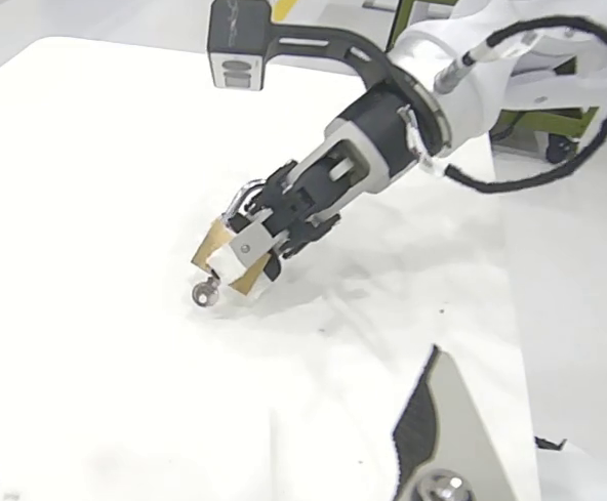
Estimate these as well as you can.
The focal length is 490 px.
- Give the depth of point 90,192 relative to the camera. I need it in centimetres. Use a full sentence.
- The distance between the lens and point 90,192 is 43.5 centimeters.
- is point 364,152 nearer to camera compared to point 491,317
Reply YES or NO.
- YES
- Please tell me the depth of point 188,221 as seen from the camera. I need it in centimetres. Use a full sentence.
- Along the camera's viewing axis, point 188,221 is 42.5 centimeters out.
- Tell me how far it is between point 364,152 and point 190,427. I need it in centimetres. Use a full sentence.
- Point 190,427 lies at a distance from point 364,152 of about 19.1 centimeters.
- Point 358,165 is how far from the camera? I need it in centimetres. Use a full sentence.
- The camera sees point 358,165 at a depth of 31.1 centimeters.
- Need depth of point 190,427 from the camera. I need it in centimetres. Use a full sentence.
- Relative to the camera, point 190,427 sits at a depth of 27.9 centimeters.
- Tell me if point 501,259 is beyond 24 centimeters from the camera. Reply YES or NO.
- YES
